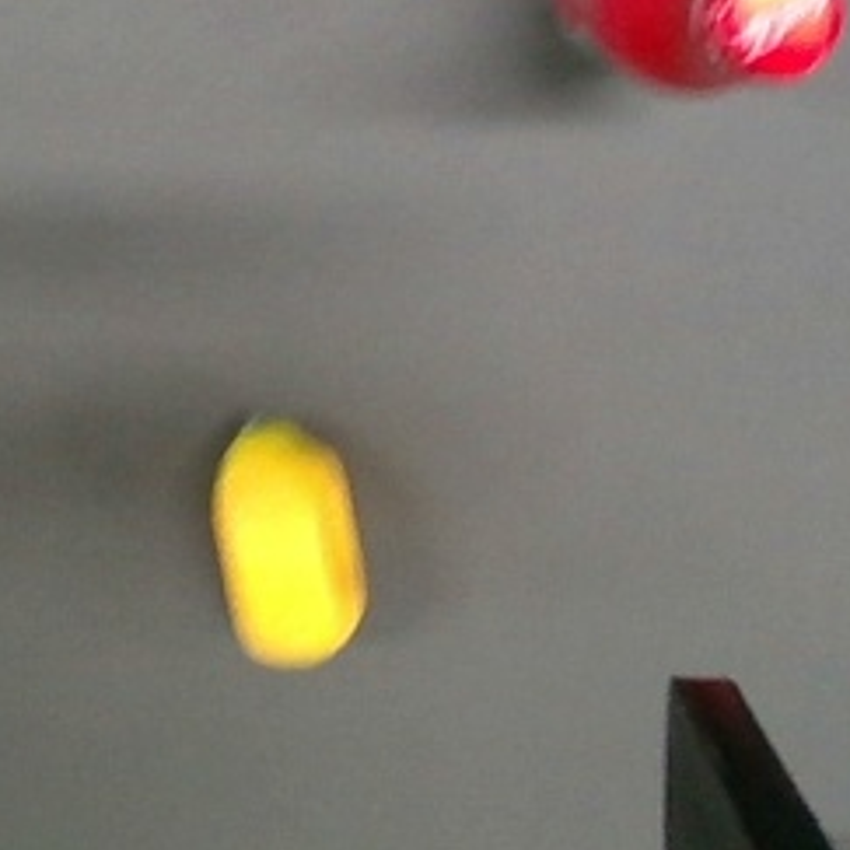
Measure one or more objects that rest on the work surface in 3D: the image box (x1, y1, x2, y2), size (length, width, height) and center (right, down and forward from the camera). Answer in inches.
- yellow capsule-shaped object: [213, 420, 367, 668], [3.2, 1.8, 1.9], [-1.8, 1.5, 19.0] in

